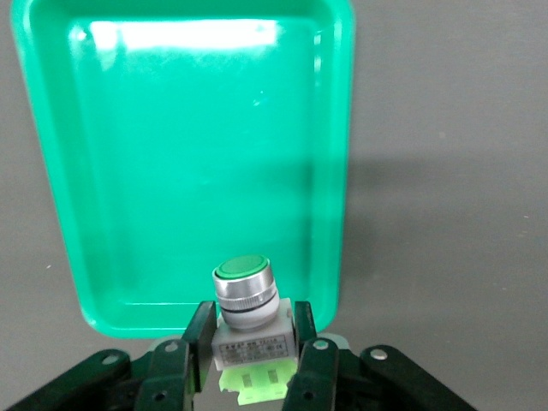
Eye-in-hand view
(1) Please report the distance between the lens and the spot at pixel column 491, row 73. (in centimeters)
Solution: 29.4 centimeters
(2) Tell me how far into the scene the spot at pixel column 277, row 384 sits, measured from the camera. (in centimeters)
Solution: 14.1 centimeters
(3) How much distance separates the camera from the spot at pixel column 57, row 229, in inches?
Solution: 13.4 inches
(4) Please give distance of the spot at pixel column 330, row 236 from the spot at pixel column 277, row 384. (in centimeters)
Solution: 18.7 centimeters
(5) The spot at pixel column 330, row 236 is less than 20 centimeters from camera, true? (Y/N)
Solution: N
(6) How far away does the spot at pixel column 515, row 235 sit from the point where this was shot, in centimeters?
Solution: 34.7 centimeters
